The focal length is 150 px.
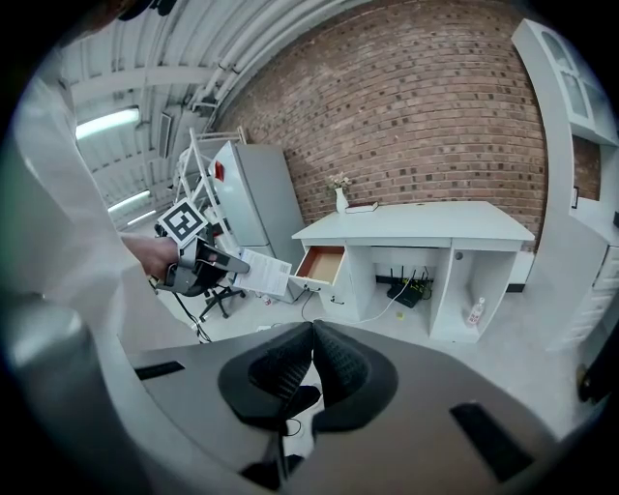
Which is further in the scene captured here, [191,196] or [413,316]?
[191,196]

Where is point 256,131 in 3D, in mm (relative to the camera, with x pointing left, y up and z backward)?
(658, 1457, -1520)

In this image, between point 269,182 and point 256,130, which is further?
point 256,130

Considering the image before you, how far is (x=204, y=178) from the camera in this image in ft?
4.246

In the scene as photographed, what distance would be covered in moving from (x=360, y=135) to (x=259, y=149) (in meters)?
0.895

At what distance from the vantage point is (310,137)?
4.060ft

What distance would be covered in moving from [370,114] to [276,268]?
4.404 feet

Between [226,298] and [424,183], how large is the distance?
9.000 ft

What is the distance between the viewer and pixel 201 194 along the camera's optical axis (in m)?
1.833

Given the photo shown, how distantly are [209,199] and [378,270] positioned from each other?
2.818 meters

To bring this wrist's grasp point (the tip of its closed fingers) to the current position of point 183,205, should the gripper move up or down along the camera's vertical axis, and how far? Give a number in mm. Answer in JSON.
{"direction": "up", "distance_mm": 126}

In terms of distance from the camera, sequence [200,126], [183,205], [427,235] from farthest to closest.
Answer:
[200,126] → [427,235] → [183,205]

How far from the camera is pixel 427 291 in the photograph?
1.093 meters

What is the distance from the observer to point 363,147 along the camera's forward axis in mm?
1041

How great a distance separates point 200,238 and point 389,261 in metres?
1.341

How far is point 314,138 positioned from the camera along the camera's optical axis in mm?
1223

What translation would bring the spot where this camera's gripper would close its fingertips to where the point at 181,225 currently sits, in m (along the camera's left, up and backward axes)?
(0.216, 0.088, -0.101)

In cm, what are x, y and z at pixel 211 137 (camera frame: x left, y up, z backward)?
(123.4, 137.0, -139.8)

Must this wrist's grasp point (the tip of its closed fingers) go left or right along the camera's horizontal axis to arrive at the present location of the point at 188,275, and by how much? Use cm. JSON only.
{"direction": "left", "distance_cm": 22.0}

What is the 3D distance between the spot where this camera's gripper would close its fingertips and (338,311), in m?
1.249

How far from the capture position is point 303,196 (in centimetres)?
160.9

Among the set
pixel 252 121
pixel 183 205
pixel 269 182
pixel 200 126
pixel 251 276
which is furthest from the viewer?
pixel 200 126

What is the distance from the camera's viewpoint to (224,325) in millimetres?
1475

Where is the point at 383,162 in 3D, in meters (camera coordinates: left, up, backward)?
(-0.605, 0.669, -1.016)

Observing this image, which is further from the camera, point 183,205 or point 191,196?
point 191,196

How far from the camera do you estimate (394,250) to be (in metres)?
1.135

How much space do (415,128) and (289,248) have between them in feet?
5.031
